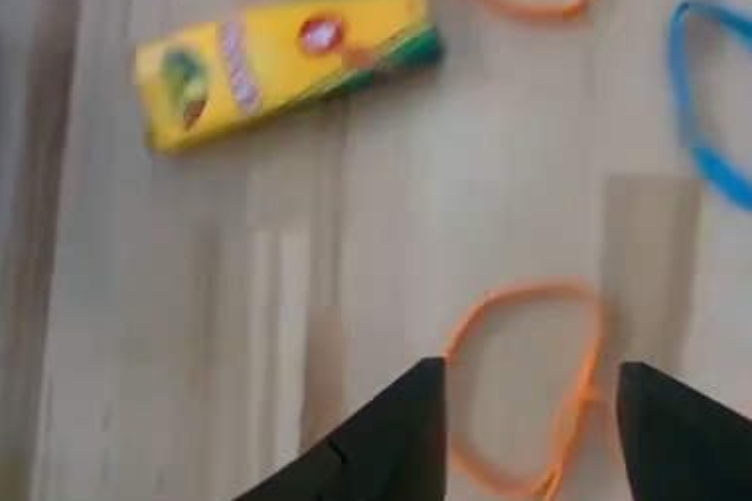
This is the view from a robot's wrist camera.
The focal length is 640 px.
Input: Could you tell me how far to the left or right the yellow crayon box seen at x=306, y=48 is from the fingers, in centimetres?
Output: 6.3 centimetres left
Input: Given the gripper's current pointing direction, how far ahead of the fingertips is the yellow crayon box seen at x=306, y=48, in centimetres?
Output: 11.9 centimetres
